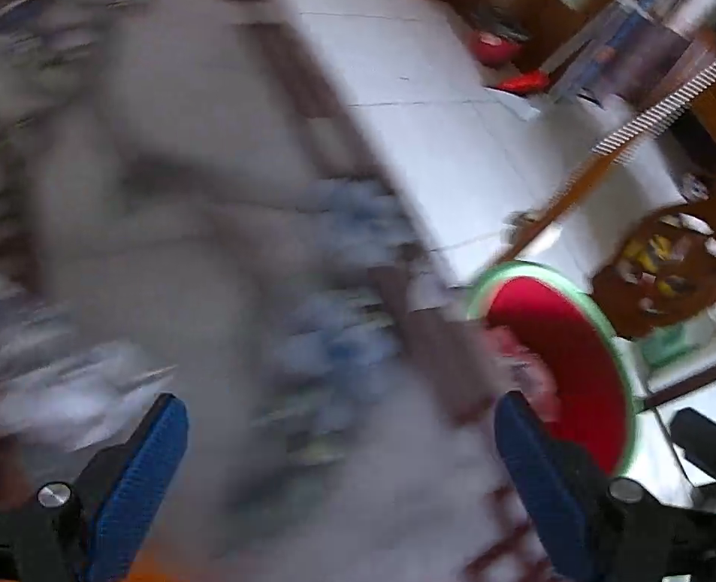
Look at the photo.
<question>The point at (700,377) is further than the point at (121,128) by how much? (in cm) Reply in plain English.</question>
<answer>by 28.8cm</answer>
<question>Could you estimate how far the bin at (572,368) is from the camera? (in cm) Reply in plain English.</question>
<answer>That's 49.1cm.</answer>
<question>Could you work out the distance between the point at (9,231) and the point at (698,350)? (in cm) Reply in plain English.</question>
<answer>Approximately 184.2cm.</answer>
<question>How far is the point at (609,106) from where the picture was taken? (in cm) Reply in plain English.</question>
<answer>It's about 242.2cm away.</answer>
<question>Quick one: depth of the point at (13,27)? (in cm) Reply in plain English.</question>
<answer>Roughly 25.6cm.</answer>
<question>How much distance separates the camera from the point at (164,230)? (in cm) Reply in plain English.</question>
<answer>23.8cm, roughly.</answer>
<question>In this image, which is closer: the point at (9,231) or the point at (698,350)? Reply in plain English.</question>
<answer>Should be the point at (9,231).</answer>
